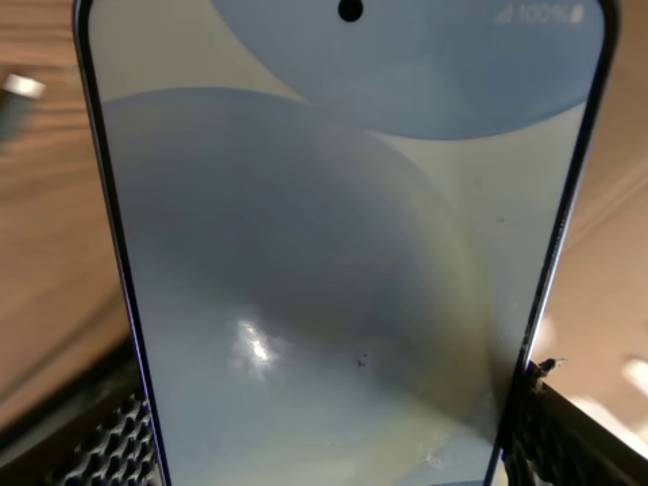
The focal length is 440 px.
Q1. Estimate depth: the spot at (45,66). (in inches) Leave out the unit.
A1. 6.9

Q2. How distant is the spot at (474,374) from the spot at (178,97)? (in inches) Leave out the unit.
A2. 2.9

Q3. Can you estimate how far the spot at (145,398) is from the spot at (296,74)? (in inches) Leave out the unit.
A3. 2.8

Q4. The spot at (145,398): less than 2 inches from camera? (yes/no)
A4. no

Q5. The spot at (474,374) vs the spot at (296,74), which is nearer the lens?
A5. spot at (296,74)

Q6. which is nearer, the spot at (178,97) or the spot at (89,234)
A6. spot at (178,97)

